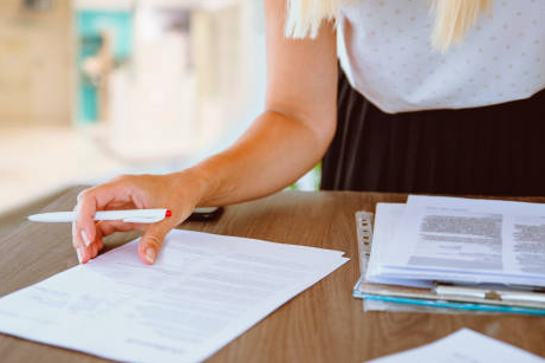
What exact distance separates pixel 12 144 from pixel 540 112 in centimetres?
998

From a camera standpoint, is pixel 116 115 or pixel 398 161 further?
pixel 116 115

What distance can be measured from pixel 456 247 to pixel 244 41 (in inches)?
248

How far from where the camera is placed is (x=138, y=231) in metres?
0.73

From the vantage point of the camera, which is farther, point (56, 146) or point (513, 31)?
point (56, 146)

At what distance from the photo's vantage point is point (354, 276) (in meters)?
0.59

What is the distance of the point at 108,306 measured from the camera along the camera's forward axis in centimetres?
50

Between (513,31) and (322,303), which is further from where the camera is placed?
(513,31)

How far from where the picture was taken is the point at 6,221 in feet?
16.5

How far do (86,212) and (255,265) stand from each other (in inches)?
6.6

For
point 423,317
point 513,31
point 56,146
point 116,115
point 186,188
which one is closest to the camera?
point 423,317

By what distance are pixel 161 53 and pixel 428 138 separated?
15.8 feet

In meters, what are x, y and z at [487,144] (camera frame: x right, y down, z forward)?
(0.32, -0.05, 1.02)

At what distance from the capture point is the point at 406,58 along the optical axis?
2.99ft

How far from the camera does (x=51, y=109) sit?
1429 cm

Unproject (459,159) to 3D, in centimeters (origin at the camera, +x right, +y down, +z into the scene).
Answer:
(29, -3, 104)

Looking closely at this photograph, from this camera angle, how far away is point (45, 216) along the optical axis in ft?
2.16

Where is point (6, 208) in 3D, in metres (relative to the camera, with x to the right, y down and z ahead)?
(-2.18, 0.22, 5.37)

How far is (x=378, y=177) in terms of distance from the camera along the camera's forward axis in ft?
3.58

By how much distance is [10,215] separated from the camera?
5.20 meters

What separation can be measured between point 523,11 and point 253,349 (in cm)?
60

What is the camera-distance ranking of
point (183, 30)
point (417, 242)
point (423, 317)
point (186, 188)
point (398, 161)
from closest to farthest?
point (423, 317)
point (417, 242)
point (186, 188)
point (398, 161)
point (183, 30)

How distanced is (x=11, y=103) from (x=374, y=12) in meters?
14.5
